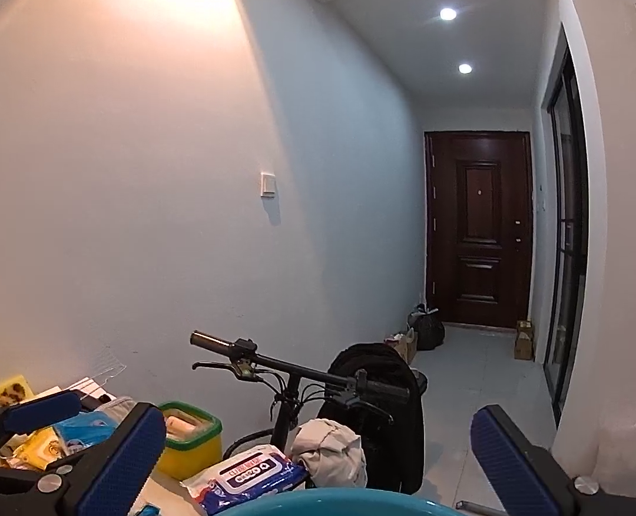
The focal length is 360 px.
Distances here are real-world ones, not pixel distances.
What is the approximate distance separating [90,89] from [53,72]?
11.8 cm

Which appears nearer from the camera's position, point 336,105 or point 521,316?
point 336,105

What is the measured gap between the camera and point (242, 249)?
1.262m

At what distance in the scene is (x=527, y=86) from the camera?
104.29 inches

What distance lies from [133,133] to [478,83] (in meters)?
3.142

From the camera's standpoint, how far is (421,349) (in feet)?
10.220

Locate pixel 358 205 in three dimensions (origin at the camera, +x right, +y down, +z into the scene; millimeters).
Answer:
(246, -319, 2173)

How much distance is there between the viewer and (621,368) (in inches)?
38.38

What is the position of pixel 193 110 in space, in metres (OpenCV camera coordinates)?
(-0.380, -0.466, 1.017)

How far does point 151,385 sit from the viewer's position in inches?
35.14

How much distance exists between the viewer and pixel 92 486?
60mm

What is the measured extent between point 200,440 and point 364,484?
2.327 ft

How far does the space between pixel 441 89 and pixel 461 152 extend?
30.61 inches

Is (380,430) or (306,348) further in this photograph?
(306,348)

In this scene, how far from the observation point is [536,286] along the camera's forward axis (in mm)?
3091

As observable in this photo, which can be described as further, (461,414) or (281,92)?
(461,414)

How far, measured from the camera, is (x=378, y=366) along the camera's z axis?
110.8 centimetres
